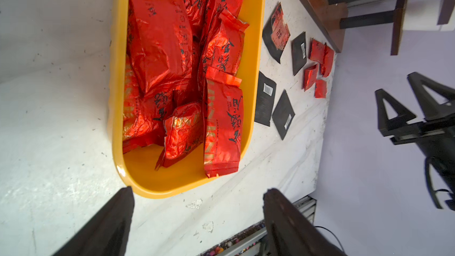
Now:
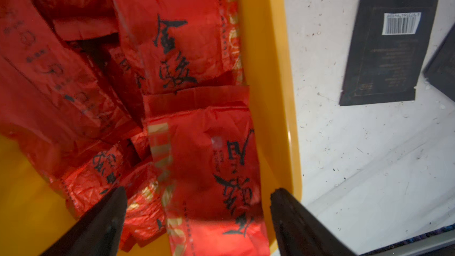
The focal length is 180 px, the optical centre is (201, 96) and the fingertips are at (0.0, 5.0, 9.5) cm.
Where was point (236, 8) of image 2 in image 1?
[241, 53]
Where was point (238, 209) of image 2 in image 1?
[235, 128]
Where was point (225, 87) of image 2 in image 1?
[234, 77]
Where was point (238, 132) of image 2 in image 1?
[236, 96]
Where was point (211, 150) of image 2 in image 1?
[227, 100]
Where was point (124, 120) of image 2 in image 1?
[189, 76]
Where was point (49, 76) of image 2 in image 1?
[182, 38]
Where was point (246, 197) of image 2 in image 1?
[238, 123]
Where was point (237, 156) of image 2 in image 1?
[236, 105]
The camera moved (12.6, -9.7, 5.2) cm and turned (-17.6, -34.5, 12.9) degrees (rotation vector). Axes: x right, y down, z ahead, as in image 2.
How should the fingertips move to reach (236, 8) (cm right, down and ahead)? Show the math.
In image 1: (241, 53)
Lens distortion: small
Corrected for the turn = (241, 53) rotated by (17.6, 34.5, -12.9) degrees = (389, -83)
Shift in x = 389 - 236 = 153 px
Pixels from centre = 389 - 201 = 188 px
Depth = (focal length · move right - pixels from centre · move ahead) / shift = (180 · 12.6 - 188 · 5.2) / 153 = (2268 - 977.6) / 153 = 1290.4 / 153 = 8.4 cm
Right of the camera ≈ 1.7 cm
Down from the camera ≈ -3.9 cm
From the fingertips = (right, down, depth) - fingertips = (1.7, -3.9, 8.4) - (0.0, 5.0, 9.5) = (1.7, -8.9, -1.1) cm
Would the fingertips close on that exact spot? no
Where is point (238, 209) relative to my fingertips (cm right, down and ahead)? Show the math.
In image 1: (235, 128)
Lens distortion: small
Corrected for the turn = (235, 128) rotated by (17.6, 34.5, -12.9) degrees = (385, 44)
Shift in y = 44 - 209 = -165 px
Pixels from centre = 44 - 96 = -52 px
Depth = (focal length · move down - pixels from centre · move ahead) / shift = (180 · (-9.7) - (-52) · 5.2) / (-165) = (-1746 - (-270.4)) / (-165) = -1475.6 / (-165) = 8.9 cm
Right of the camera ≈ 1.9 cm
Down from the camera ≈ 5.3 cm
From the fingertips = (right, down, depth) - fingertips = (1.9, 5.3, 8.9) - (0.0, 5.0, 9.5) = (1.9, 0.3, -0.6) cm
Would the fingertips close on that exact spot? yes
